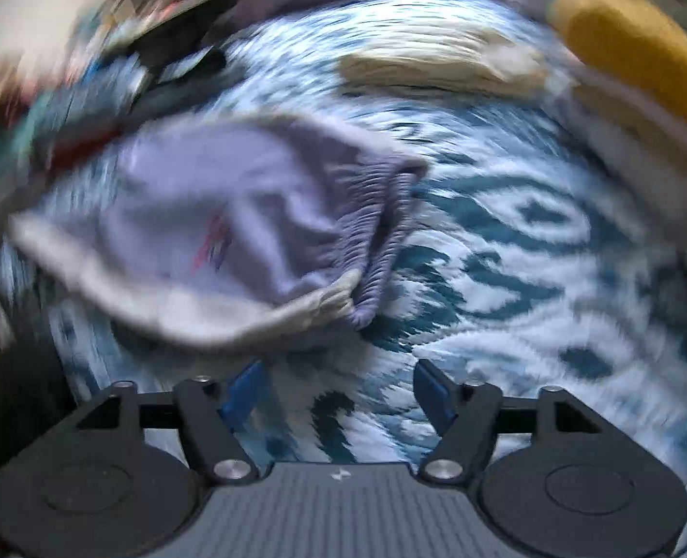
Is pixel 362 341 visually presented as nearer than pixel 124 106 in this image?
Yes

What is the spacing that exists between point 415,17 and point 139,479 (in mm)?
1001

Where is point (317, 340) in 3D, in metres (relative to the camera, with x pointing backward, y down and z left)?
(-0.216, 0.038, 0.016)

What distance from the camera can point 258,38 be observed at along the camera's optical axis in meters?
0.933

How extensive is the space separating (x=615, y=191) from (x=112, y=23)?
2.251m

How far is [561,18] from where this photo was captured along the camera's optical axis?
0.684 ft

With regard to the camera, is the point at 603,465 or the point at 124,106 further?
the point at 124,106

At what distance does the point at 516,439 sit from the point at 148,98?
0.746 meters

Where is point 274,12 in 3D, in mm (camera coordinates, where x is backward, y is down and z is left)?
(-1116, -1058, 271)

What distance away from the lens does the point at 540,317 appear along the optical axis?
202 millimetres

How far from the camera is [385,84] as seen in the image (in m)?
0.445

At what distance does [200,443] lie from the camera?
0.206ft

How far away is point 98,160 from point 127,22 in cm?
151.9

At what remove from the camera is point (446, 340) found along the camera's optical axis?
21.2 cm

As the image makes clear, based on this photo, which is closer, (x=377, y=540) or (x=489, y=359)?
(x=377, y=540)

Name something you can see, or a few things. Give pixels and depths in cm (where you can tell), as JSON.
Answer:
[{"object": "lavender garment", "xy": [227, 224]}, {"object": "blue-and-white patterned bedspread", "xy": [512, 263], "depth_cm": 23.3}, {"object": "mustard-yellow garment", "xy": [643, 45]}]

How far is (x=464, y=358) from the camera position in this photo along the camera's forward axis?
0.662 feet

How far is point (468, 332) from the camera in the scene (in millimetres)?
211
